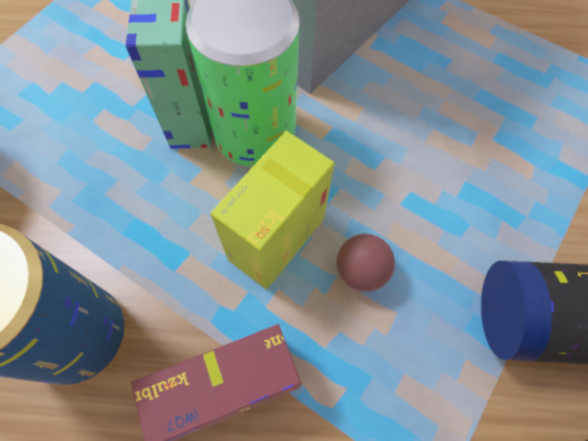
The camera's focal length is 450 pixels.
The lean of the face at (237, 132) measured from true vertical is 0 deg.
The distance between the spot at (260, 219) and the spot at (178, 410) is 4.4 inches.
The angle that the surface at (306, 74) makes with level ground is 90 deg.
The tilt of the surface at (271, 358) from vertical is 90 deg.
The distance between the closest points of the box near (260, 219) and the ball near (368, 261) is 1.0 inches.
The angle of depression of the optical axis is 67 deg.
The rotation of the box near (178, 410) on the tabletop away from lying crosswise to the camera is 22 deg.
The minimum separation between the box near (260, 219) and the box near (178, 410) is 1.3 inches.
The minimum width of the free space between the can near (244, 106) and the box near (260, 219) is 1.1 inches.
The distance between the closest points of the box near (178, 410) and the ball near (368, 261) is 2.2 inches.
